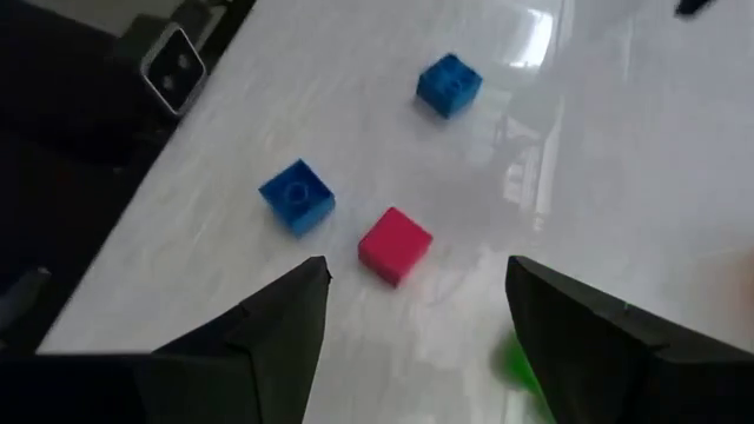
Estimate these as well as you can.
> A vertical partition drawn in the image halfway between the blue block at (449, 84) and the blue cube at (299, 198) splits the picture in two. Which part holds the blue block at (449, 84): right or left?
Right
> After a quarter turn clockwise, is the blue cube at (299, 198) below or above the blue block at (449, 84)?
Above
